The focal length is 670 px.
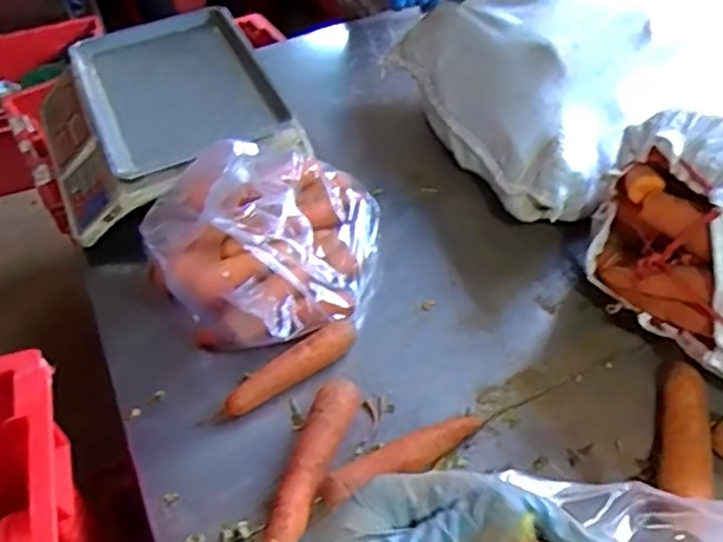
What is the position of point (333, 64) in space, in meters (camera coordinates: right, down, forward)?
(-0.050, -0.370, 1.192)

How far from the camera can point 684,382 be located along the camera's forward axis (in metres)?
0.67

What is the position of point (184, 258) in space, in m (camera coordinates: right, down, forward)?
(-0.204, -0.014, 0.766)

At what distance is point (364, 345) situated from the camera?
769mm

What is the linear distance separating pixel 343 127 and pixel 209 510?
0.61 meters

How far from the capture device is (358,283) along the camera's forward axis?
0.79 meters

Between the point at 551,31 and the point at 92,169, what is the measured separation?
62.5 centimetres

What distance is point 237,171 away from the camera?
0.62 m

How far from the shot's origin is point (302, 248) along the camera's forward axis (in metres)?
0.75

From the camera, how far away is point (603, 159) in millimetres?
756

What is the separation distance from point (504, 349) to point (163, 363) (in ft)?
1.30

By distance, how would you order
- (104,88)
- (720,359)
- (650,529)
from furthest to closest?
1. (104,88)
2. (720,359)
3. (650,529)

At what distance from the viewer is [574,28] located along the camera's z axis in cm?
81.7

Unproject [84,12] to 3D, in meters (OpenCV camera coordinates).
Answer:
(-0.910, -0.848, 2.184)

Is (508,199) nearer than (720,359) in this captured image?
No

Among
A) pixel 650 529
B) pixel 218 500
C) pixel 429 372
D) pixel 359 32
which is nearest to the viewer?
pixel 650 529

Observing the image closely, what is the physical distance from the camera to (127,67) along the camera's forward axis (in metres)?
0.97

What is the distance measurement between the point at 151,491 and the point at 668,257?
0.54 meters

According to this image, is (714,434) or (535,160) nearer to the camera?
(714,434)

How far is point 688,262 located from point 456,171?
0.41 metres

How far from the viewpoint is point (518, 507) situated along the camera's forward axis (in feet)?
0.82

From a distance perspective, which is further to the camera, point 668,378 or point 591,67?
point 591,67

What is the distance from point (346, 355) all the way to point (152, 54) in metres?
0.56
